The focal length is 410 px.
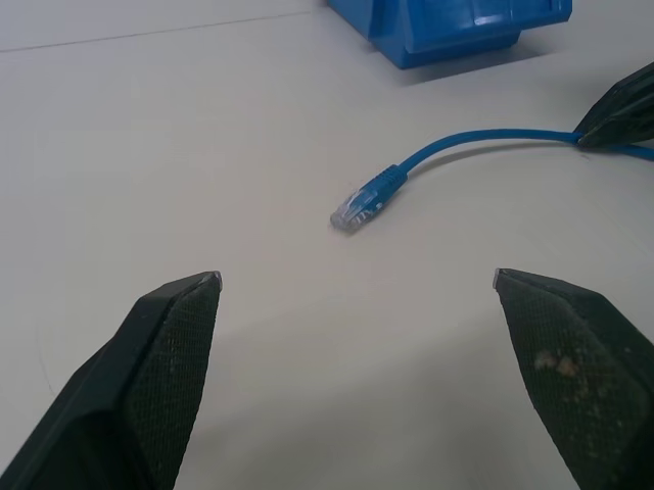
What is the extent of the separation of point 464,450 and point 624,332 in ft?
0.148

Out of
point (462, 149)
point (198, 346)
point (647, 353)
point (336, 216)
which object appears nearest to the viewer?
point (647, 353)

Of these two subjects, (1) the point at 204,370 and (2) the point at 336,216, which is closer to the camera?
(1) the point at 204,370

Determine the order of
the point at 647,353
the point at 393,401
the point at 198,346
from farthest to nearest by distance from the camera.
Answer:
the point at 393,401 > the point at 198,346 > the point at 647,353

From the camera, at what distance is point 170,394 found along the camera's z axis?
70 millimetres

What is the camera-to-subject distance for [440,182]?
0.642 ft

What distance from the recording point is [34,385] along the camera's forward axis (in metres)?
0.128

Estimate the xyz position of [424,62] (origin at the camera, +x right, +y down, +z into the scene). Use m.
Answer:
(0.066, -0.124, 0.269)

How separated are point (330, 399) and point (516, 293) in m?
0.056

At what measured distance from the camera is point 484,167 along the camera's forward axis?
0.669 ft

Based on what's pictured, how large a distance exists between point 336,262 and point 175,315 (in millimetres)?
96

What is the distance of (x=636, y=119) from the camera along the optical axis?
0.195m

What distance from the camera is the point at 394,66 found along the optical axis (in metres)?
0.271

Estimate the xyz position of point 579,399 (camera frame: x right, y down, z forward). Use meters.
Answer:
(0.043, 0.026, 0.068)

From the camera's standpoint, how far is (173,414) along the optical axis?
0.070 metres

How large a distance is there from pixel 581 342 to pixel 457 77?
240 millimetres

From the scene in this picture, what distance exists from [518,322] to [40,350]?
0.150 metres

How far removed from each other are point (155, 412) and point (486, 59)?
0.301 meters

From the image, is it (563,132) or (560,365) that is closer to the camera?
(560,365)

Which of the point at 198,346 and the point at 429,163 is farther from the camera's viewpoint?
the point at 429,163

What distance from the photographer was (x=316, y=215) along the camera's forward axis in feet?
0.594

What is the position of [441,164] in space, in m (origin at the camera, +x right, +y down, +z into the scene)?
(0.058, -0.042, 0.204)

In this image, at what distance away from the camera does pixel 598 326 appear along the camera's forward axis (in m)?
0.067
